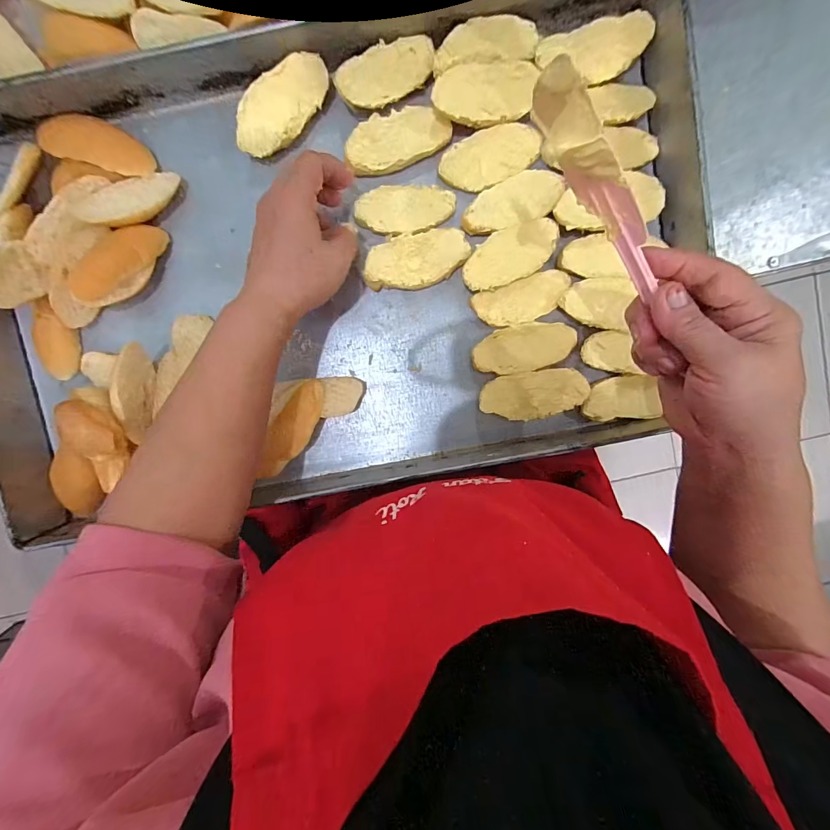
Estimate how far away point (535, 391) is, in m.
0.344
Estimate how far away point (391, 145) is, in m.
0.333
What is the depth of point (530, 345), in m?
0.349
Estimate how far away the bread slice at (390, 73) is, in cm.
32.7
